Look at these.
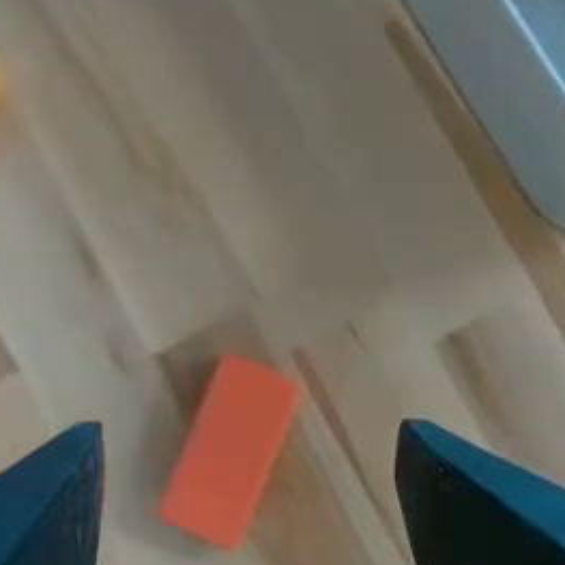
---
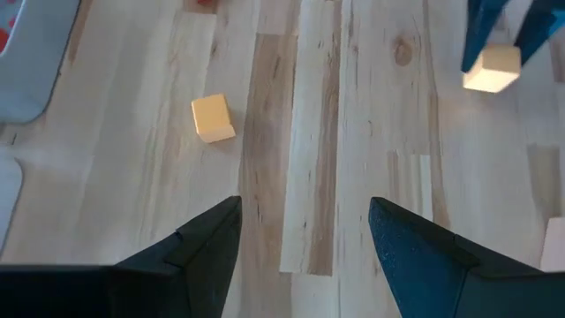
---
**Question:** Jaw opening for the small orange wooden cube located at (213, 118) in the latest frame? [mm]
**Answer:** 30 mm

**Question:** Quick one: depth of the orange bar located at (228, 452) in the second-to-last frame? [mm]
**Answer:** 234 mm

